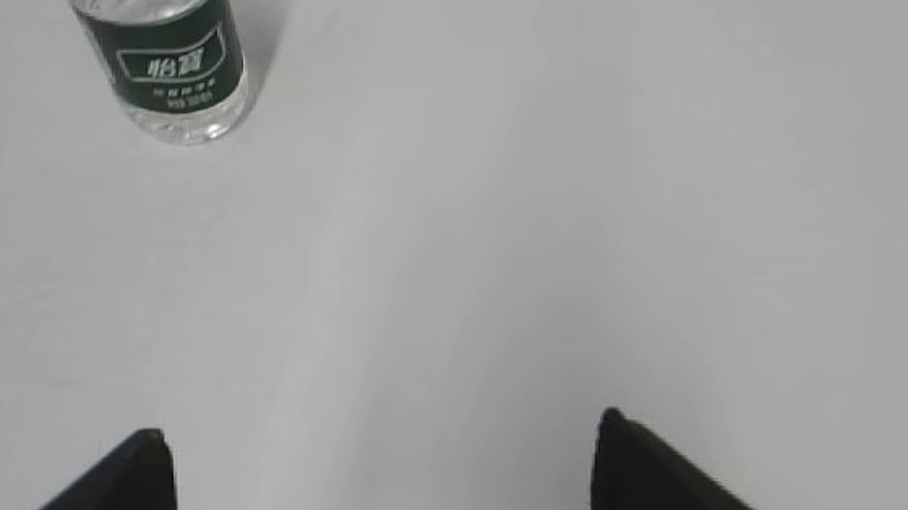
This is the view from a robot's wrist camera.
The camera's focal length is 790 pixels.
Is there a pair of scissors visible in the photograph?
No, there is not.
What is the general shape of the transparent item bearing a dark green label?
Cylindrical
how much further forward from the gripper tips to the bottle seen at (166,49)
About 22.9 cm along the axis.
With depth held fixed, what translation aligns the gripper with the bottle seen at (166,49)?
Move the gripper 8.1 cm to the left and 3.3 cm up.
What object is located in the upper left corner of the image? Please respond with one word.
Bottle
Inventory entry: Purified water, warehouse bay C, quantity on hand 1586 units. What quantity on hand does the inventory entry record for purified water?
1586 units
